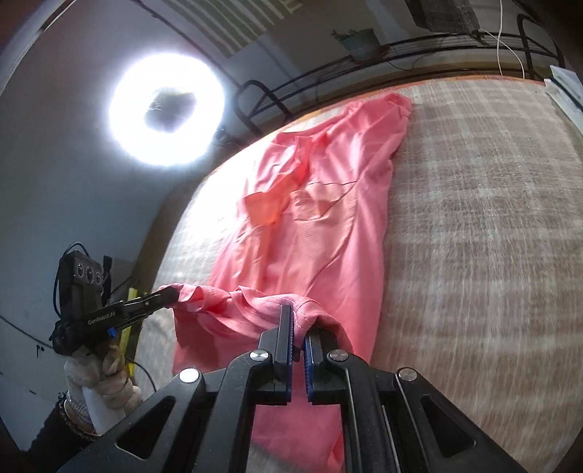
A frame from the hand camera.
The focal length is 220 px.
Answer this for the image: the spot at [418, 269] closer to the camera than the spot at [353, 365]?
Answer:
No
Which is farther from the spot the photo was taken from, the spot at [318, 257] or the spot at [173, 303]? Tell me briefly.
Answer:
The spot at [173, 303].
The spot at [116, 163]: how much farther than the spot at [390, 317]? Round it. Tell me briefly.
Answer:
Around 155 cm deeper.
